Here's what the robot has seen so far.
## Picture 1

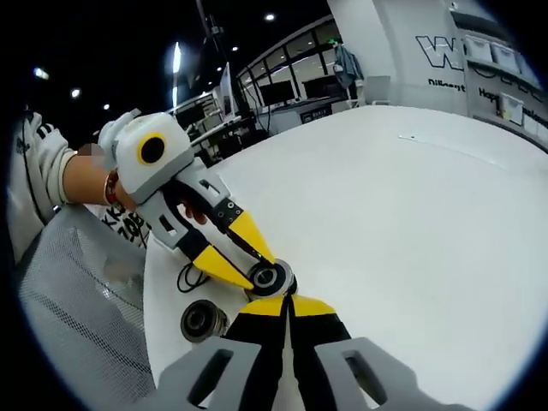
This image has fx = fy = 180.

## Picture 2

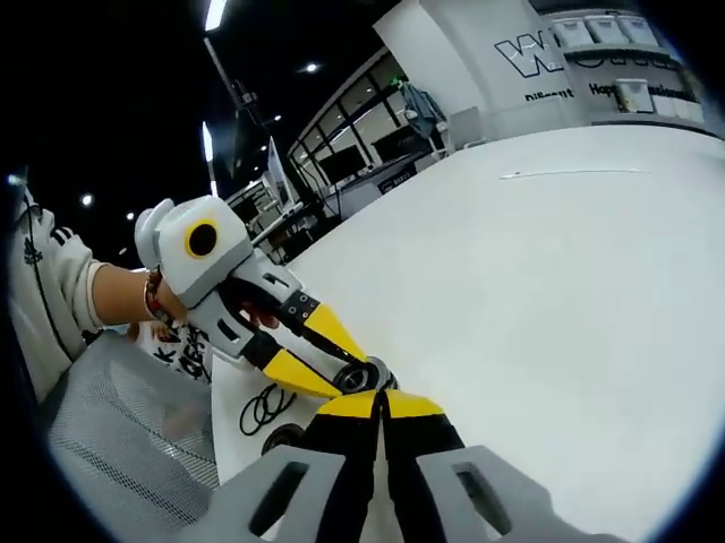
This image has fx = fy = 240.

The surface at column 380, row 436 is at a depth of 0.11 m.
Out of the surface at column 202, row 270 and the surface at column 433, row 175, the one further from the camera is the surface at column 433, row 175.
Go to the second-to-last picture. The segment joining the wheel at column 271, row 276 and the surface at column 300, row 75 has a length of 4.25 m.
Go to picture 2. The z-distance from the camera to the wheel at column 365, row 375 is 0.14 m.
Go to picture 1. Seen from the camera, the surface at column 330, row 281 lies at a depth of 0.13 m.
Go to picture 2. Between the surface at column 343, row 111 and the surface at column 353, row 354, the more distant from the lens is the surface at column 343, row 111.
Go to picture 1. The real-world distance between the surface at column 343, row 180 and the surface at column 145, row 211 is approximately 0.25 m.
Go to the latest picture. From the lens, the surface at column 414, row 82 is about 1.82 m away.
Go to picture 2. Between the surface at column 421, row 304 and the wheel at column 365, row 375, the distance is 0.09 m.
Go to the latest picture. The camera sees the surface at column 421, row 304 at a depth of 0.20 m.
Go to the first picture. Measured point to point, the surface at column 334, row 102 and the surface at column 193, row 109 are 2.67 m apart.
